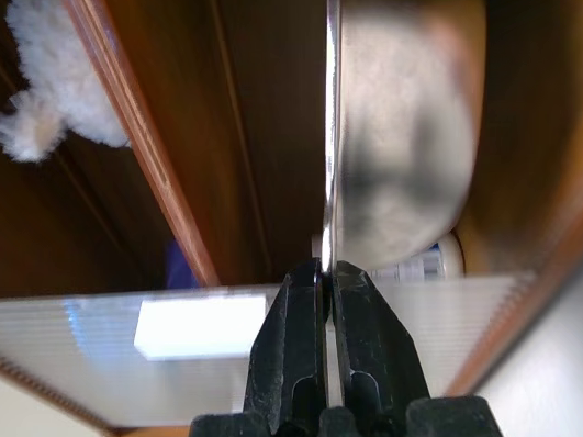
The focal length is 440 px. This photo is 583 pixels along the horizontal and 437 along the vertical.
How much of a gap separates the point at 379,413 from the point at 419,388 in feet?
0.035

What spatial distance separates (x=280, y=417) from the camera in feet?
0.218

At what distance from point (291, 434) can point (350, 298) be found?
3.3cm

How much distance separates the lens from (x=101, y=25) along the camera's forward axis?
13.5 cm

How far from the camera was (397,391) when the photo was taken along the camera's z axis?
0.228ft

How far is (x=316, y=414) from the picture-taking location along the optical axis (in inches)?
2.81

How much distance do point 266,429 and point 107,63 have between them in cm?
12.8

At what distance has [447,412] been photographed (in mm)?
65

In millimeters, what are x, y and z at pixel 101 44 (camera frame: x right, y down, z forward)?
(-61, -56, 138)

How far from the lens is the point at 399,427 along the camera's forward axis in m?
0.065

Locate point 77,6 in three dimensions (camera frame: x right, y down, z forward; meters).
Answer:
(-0.066, -0.065, 0.130)

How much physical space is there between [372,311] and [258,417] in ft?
0.110

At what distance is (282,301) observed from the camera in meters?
0.097

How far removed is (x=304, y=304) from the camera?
9.3 centimetres

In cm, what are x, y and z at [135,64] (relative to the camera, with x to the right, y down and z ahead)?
(-5.5, -5.4, 15.1)

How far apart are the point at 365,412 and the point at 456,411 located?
0.56 inches

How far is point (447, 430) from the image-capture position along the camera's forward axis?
6.2 cm
